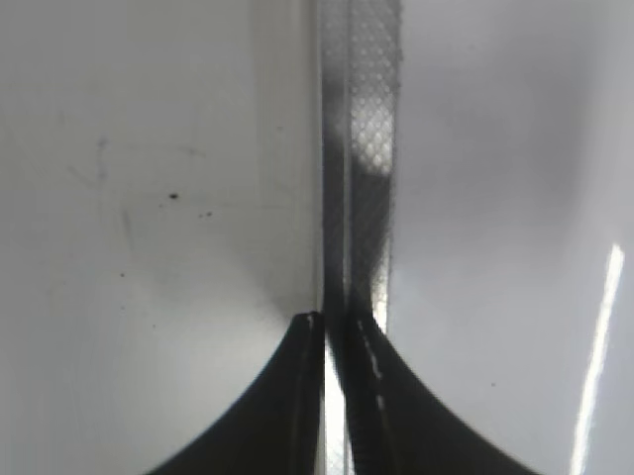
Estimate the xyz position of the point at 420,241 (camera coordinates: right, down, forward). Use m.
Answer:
(0.027, 0.005, 0.128)

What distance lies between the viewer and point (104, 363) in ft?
0.446

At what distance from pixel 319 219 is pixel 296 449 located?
0.217 feet

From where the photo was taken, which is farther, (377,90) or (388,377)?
(377,90)

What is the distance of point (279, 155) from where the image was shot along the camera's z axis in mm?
120

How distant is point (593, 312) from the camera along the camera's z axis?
0.138 meters

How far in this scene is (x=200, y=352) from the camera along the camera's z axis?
13.7cm

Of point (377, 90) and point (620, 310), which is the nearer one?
point (377, 90)

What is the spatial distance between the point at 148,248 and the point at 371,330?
0.061 meters

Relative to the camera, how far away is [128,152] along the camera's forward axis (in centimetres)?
11.8

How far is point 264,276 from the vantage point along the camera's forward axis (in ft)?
0.428

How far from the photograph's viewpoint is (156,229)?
0.407ft

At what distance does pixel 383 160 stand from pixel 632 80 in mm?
61

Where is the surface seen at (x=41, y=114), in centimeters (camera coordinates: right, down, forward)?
(-6.4, -2.5, 11.5)

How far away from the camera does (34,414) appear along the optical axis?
142mm

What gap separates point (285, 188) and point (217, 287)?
0.108 feet

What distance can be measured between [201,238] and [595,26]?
106 mm

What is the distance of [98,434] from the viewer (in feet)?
0.473

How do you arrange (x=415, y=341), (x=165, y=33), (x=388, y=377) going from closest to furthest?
(x=388, y=377), (x=165, y=33), (x=415, y=341)

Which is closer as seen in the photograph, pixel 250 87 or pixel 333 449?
pixel 250 87

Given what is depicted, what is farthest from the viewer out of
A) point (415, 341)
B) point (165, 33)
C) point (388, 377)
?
point (415, 341)

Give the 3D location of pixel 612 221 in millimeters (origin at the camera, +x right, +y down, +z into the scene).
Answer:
(78, 0, 129)

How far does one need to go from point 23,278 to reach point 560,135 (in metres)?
0.141
